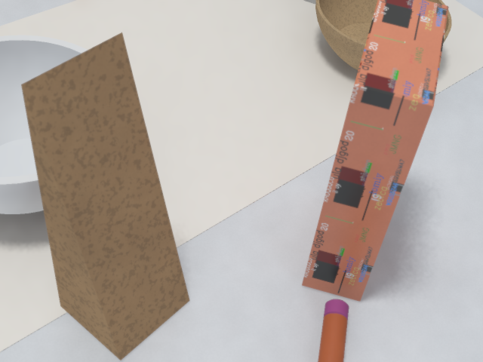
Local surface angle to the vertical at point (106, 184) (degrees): 17 degrees
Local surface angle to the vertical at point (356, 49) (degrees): 12 degrees
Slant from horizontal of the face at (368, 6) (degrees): 54 degrees
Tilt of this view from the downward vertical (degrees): 42 degrees
